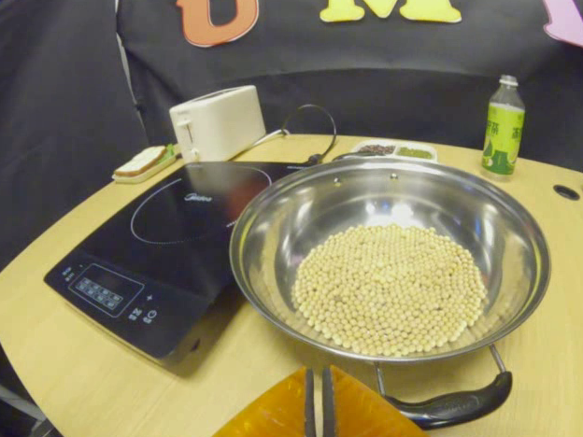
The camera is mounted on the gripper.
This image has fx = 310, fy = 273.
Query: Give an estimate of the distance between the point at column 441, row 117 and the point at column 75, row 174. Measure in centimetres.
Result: 121.0 centimetres
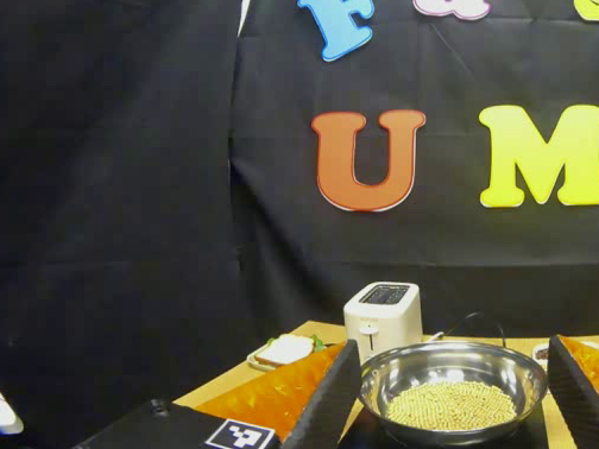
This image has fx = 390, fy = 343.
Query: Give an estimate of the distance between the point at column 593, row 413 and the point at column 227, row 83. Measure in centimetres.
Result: 118.3 centimetres
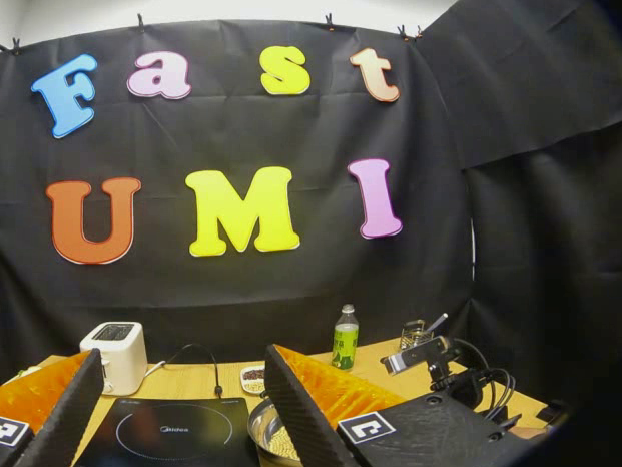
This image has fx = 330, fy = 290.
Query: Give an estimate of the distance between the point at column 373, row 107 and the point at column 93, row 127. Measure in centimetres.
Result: 102.0 centimetres
